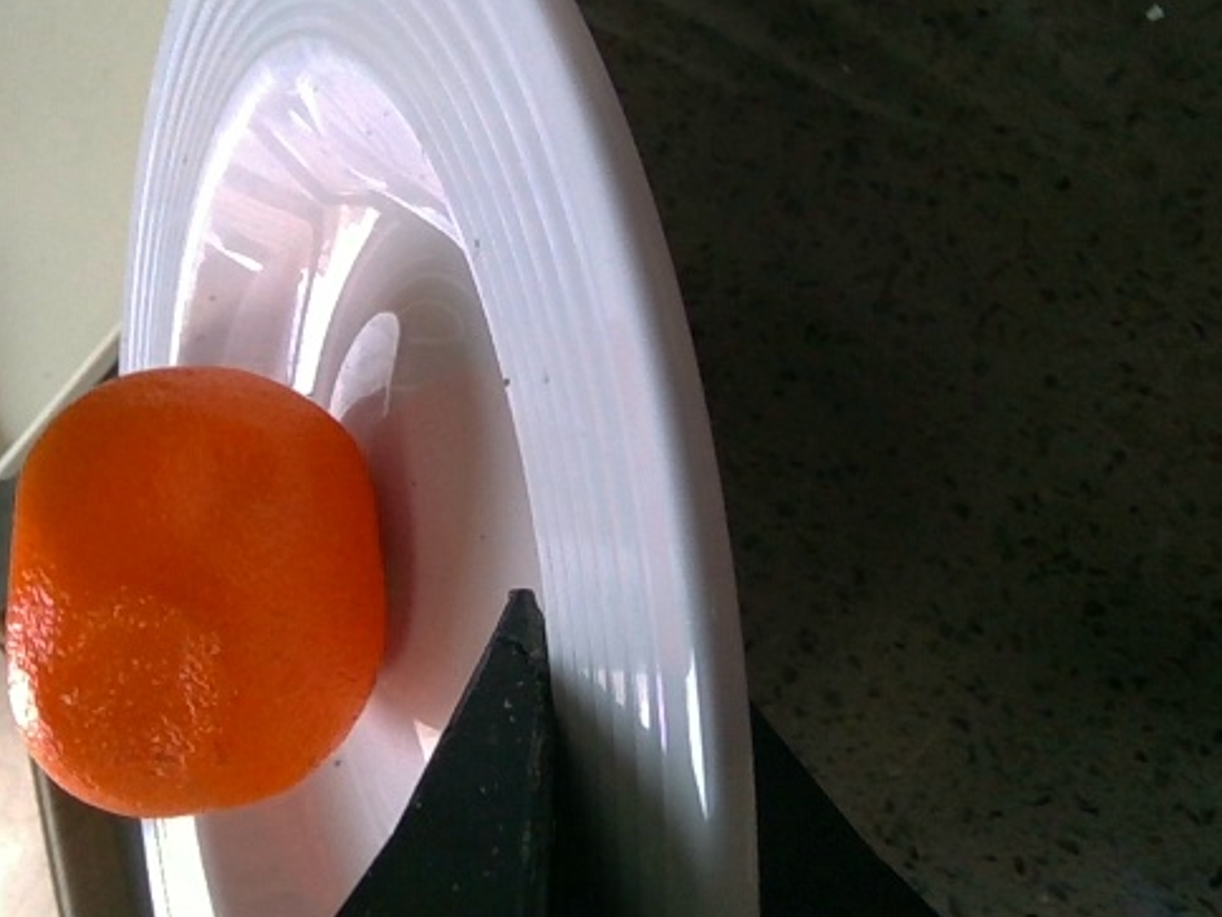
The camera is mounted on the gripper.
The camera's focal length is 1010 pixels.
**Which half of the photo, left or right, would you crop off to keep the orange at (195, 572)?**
right

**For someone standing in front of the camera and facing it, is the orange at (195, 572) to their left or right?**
right

